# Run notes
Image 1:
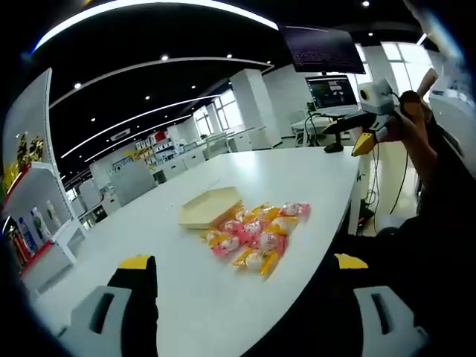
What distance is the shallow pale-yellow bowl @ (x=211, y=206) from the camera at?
about 50.0 centimeters
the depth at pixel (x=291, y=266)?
about 22.0 centimeters
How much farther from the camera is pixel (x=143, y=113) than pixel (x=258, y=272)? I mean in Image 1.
about 378.0 centimeters
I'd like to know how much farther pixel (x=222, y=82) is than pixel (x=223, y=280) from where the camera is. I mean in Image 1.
about 418.4 centimeters
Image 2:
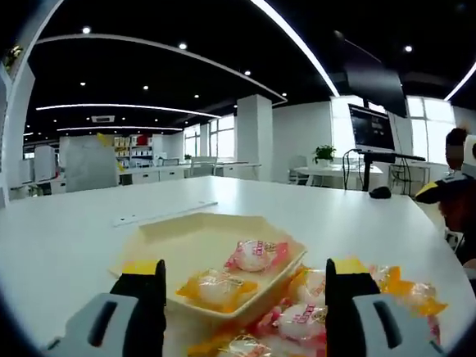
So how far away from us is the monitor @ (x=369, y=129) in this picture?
about 68.7 centimeters
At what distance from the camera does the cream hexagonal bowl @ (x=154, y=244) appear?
about 21.0 centimeters
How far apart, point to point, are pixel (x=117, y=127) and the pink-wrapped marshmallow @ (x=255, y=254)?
about 685.8 centimeters
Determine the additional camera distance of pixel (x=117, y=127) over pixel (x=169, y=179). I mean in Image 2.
about 273.2 centimeters
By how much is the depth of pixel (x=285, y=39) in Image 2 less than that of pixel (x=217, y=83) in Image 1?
229.4 centimeters
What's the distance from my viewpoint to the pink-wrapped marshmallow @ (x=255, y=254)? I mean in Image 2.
about 16.4 centimeters
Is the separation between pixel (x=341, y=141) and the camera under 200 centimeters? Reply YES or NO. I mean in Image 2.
NO
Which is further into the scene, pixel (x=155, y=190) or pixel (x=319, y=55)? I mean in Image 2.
pixel (x=319, y=55)
